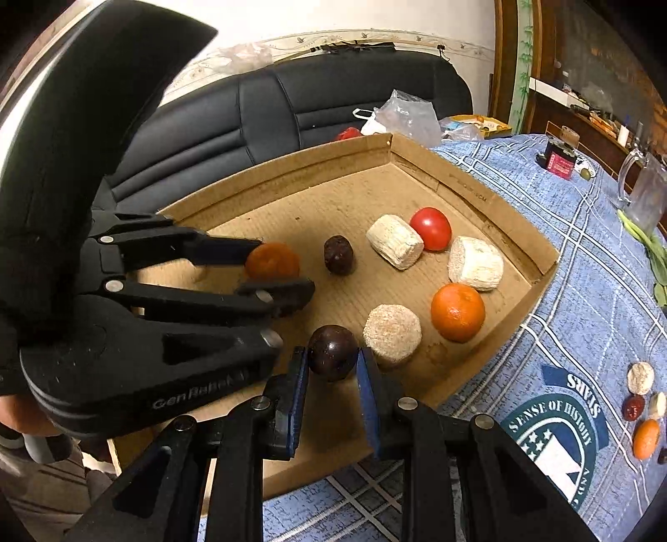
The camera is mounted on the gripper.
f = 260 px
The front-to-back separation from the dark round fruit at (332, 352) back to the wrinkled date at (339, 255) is 4.7 centimetres.
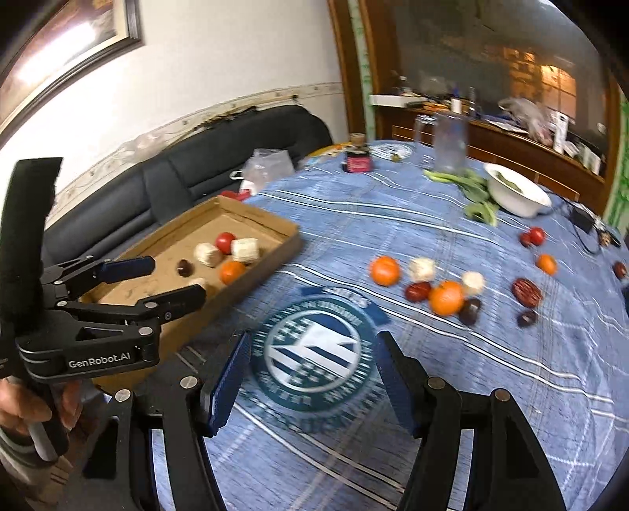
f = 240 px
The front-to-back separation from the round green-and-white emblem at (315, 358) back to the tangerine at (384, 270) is 3.7 centimetres.
